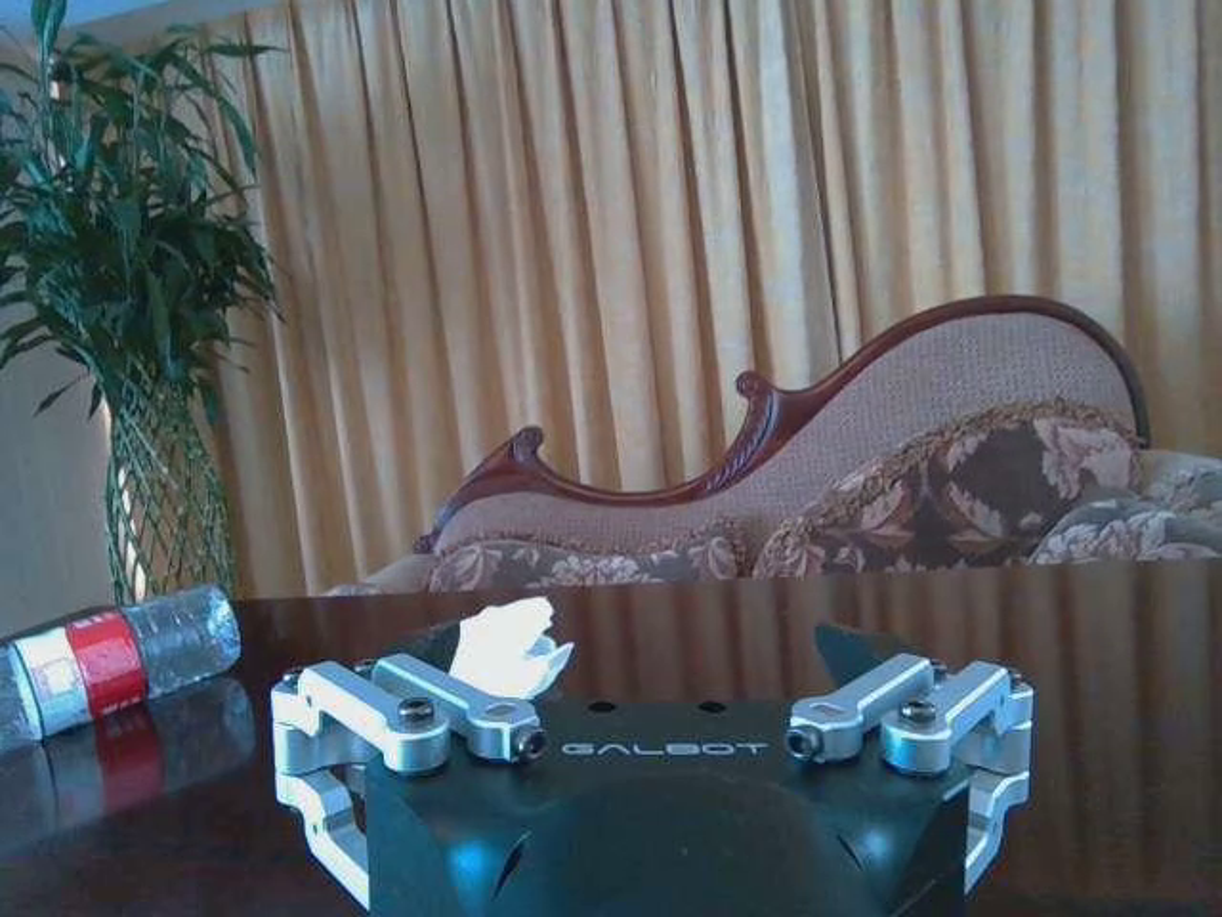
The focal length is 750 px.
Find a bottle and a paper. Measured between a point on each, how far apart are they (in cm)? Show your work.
Bottle: pixel (115, 660), depth ≈ 45.5 cm
Paper: pixel (506, 642), depth ≈ 41.1 cm
Gap in the image plane ≈ 24.8 cm
Depth gap = 45.5 - 41.1 = 4.4 cm
Total distance = sqrt(gap in the image plane^2 + depth gap^2) = sqrt(24.8^2 + 4.4^2) = 25.2 cm
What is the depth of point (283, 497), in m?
2.663
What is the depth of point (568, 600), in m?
0.576
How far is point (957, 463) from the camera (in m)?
1.395
